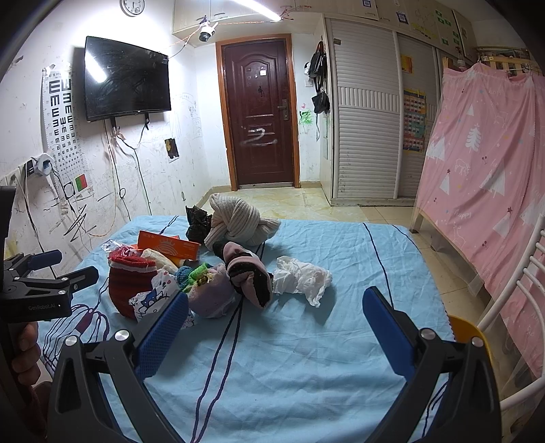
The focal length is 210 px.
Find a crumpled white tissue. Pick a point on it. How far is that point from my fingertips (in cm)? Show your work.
Where the fingertips would meet: pixel (275, 290), depth ≈ 12.9 cm
Crumpled white tissue: pixel (301, 278), depth ≈ 20.8 cm
Ahead = object depth − fingertip depth = 20.8 − 12.9 = 7.9 cm
Right of the fingertips ≈ 2.7 cm
Down from the fingertips ≈ 1.0 cm
Distance = √(ahead² + right² + down²) = √(7.9² + 2.7² + 1.0²) = 8.4 cm
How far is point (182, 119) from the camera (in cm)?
179.6
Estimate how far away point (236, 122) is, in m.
2.318
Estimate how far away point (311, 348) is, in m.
0.163
